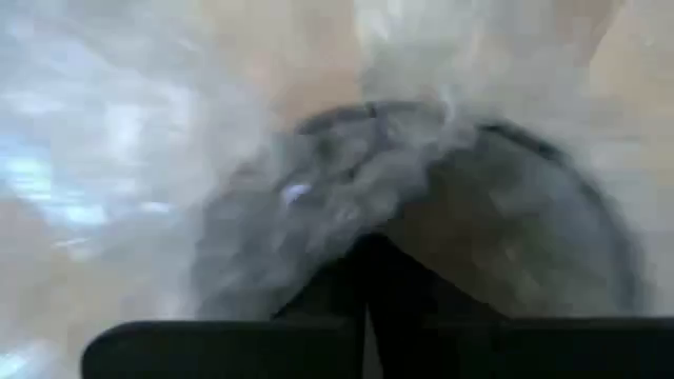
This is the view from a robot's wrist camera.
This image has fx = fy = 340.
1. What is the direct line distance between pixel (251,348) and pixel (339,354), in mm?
9 millimetres
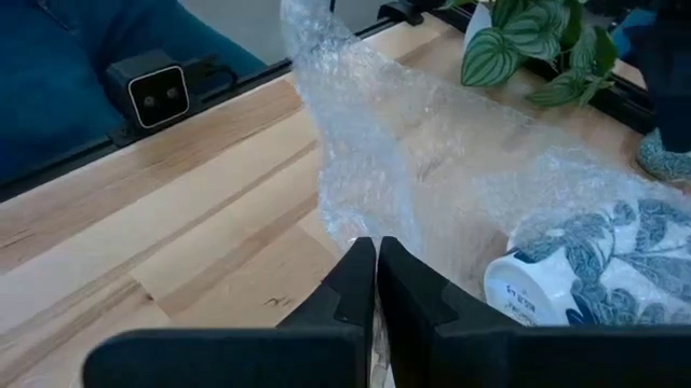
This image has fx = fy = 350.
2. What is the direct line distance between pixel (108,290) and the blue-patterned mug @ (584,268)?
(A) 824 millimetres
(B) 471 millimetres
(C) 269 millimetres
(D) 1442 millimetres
(C)
